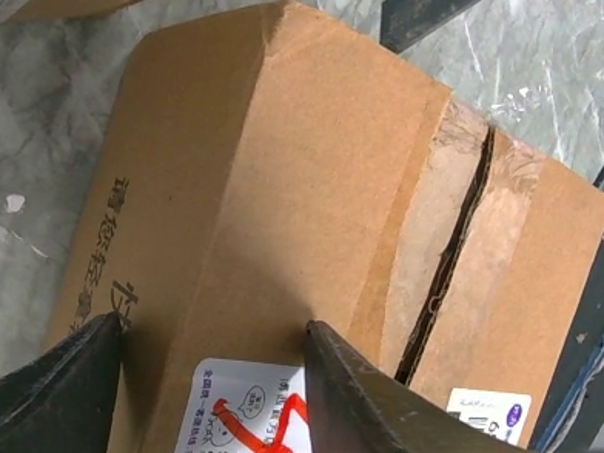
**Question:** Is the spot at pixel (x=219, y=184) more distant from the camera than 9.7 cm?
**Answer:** yes

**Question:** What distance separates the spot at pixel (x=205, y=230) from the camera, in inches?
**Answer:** 5.1 in

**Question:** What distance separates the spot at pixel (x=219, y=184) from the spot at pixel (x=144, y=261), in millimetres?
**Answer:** 35 mm

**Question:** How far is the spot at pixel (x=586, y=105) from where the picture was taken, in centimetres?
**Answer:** 36.5 cm

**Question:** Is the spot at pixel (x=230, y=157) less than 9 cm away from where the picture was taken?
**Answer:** no

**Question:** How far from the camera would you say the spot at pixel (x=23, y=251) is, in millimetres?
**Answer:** 193 mm

